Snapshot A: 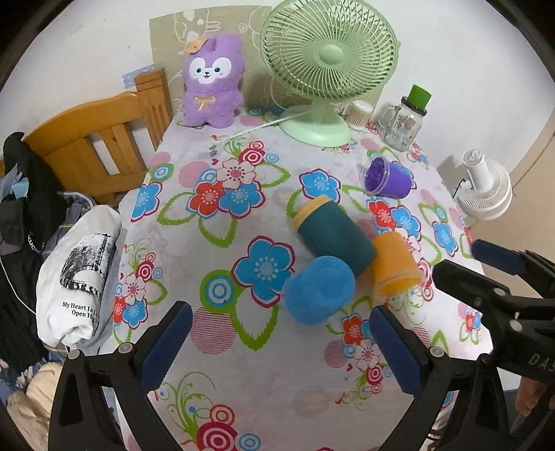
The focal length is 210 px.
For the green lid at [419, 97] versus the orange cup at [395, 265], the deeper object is the green lid.
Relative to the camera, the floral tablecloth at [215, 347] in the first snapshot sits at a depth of 0.224 meters.
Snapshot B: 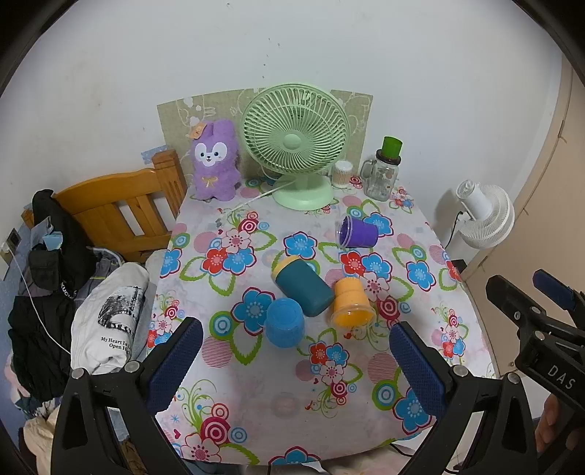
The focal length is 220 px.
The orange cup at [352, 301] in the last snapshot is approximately 0.065 meters in width.
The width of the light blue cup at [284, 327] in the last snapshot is 0.059 meters.
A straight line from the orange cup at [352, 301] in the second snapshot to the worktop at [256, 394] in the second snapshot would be 0.221 meters long.
